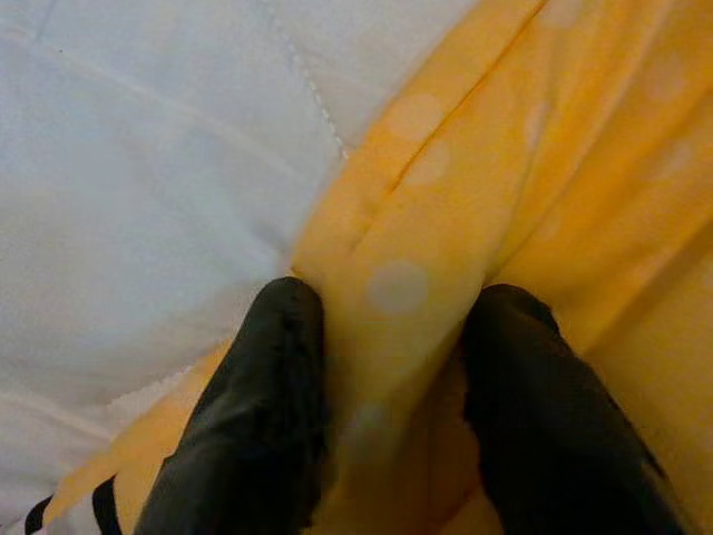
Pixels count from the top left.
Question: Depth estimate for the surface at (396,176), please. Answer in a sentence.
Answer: The distance between the lens and the surface at (396,176) is 87 millimeters.

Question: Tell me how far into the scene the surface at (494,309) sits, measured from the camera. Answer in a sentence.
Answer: The depth at the surface at (494,309) is 78 millimeters.

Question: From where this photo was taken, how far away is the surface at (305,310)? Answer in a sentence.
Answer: The range from the camera to the surface at (305,310) is 77 millimeters.

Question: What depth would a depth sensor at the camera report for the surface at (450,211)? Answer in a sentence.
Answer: The photo places the surface at (450,211) at a depth of 78 millimeters.

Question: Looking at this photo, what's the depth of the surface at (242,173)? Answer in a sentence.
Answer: In camera coordinates, the surface at (242,173) has a depth of 100 millimeters.

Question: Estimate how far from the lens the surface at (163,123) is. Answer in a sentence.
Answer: The surface at (163,123) sits 103 millimeters from the camera.

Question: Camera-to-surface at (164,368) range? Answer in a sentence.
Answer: The estimated depth of the surface at (164,368) from the camera is 116 millimeters.

